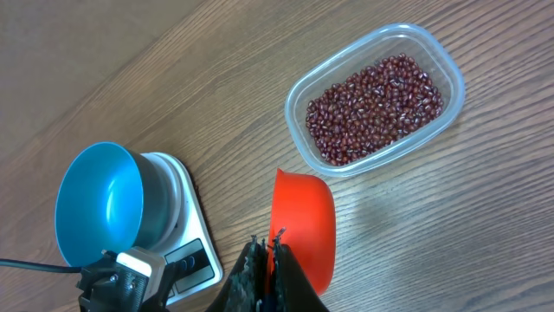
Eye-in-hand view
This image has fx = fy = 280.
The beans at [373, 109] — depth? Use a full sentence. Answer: The distance between the lens and the beans at [373, 109] is 289 millimeters.
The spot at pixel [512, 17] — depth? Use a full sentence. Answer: The distance between the lens and the spot at pixel [512, 17] is 294 millimeters.
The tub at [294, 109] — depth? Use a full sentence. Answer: The distance between the lens and the tub at [294, 109] is 303 millimeters.
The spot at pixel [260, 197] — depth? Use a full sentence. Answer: The distance between the lens and the spot at pixel [260, 197] is 376 millimeters.
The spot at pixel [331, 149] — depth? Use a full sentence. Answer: The distance between the lens and the spot at pixel [331, 149] is 301 millimeters.
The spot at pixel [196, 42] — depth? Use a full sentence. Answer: The distance between the lens and the spot at pixel [196, 42] is 475 millimeters.
